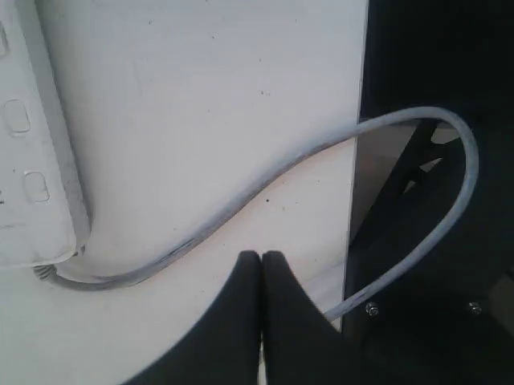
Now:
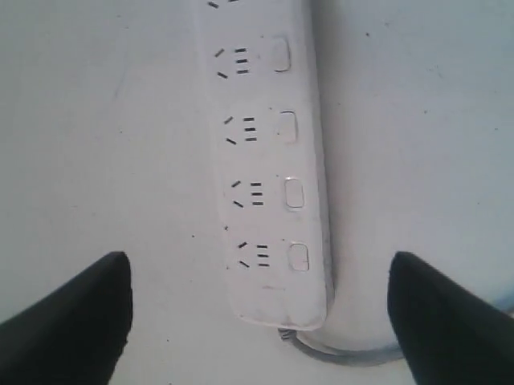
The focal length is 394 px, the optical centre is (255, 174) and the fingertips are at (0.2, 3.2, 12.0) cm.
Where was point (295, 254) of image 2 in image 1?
[32, 184]
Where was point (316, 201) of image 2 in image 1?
[44, 124]
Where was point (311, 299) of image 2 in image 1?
[57, 229]
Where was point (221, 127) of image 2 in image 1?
out of view
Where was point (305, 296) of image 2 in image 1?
[50, 227]
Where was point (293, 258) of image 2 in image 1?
[29, 188]
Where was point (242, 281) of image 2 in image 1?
out of view
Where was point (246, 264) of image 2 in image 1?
out of view
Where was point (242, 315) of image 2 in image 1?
out of view
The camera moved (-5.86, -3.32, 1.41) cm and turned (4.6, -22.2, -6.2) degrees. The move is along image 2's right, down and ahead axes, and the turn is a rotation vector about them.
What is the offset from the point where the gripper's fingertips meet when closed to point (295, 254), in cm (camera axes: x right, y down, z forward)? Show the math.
In image 1: (32, 184)
Lens distortion: small
With the camera's turn undone = (32, 184) rotated by (-4.6, 22.2, 6.2) degrees = (203, 199)
Parallax in x = 203 - 295 = -92 px
Pixels from centre = 203 - 255 = -52 px
Depth = (focal length * move right - pixels from centre * move ahead) / parallax = (394 * (-5.86) - (-52) * 1.41) / (-92) = (-2308.84 - (-73.32)) / (-92) = -2235.52 / (-92) = 24.3 cm
Right of the camera = (x - centre x) * depth / focal length = (295 - 255) * 24.3 / 394 = 2.5 cm
Down from the camera = (y - centre y) * depth / focal length = (254 - 174) * 24.3 / 394 = 4.9 cm
Offset = (right, down, depth) - fingertips = (2.5, 4.9, 24.3) - (0.2, 3.2, 12.0) = (2.3, 1.7, 12.3) cm
Would the fingertips close on that exact spot? no
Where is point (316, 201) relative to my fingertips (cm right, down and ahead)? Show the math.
In image 1: (44, 124)
Lens distortion: small
With the camera's turn undone = (44, 124) rotated by (-4.6, 22.2, 6.2) degrees = (218, 148)
Parallax in x = 218 - 316 = -98 px
Pixels from centre = 218 - 255 = -37 px
Depth = (focal length * move right - pixels from centre * move ahead) / parallax = (394 * (-5.86) - (-37) * 1.41) / (-98) = (-2308.84 - (-52.17)) / (-98) = -2256.67 / (-98) = 23.0 cm
Right of the camera = (x - centre x) * depth / focal length = (316 - 255) * 23.0 / 394 = 3.6 cm
Down from the camera = (y - centre y) * depth / focal length = (201 - 174) * 23.0 / 394 = 1.6 cm
Offset = (right, down, depth) - fingertips = (3.6, 1.6, 23.0) - (0.2, 3.2, 12.0) = (3.4, -1.6, 11.0) cm
Would the fingertips close on that exact spot? no
